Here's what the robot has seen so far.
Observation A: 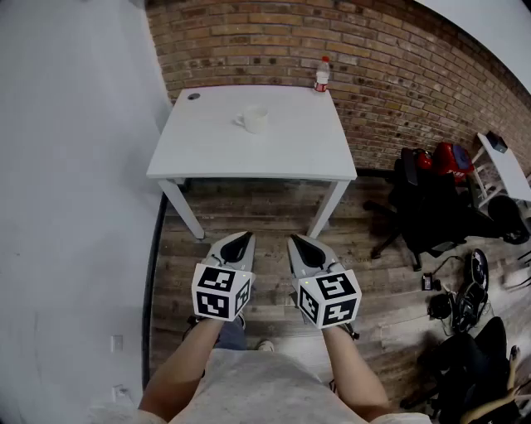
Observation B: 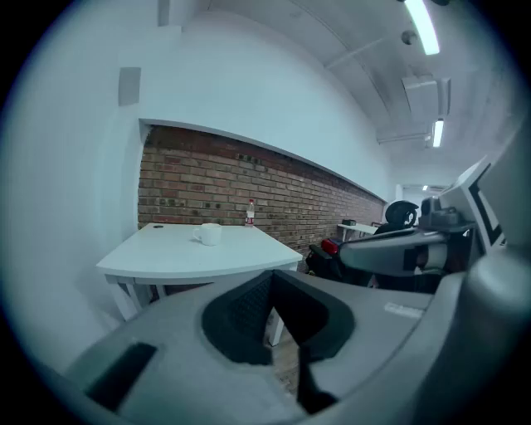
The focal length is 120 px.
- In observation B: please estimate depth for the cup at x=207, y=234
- 53.3 centimetres.
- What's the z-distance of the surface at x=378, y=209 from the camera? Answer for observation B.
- 266.7 centimetres.
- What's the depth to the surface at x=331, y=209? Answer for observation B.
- 155.3 centimetres.
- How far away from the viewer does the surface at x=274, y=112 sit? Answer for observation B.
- 86.9 centimetres.
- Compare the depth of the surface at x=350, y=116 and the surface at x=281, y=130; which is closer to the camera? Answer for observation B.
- The surface at x=281, y=130.
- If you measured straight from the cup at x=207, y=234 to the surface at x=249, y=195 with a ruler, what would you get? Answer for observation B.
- 55.6 centimetres.
